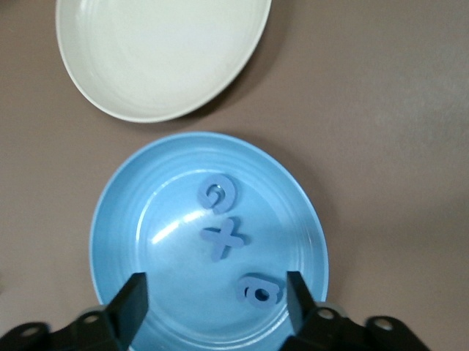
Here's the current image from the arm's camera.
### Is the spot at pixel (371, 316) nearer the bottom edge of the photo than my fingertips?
yes

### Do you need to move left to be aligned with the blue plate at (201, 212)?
yes

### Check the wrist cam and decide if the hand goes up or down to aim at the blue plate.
up

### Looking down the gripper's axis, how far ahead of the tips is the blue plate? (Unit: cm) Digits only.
8.3

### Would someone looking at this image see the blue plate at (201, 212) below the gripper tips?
no

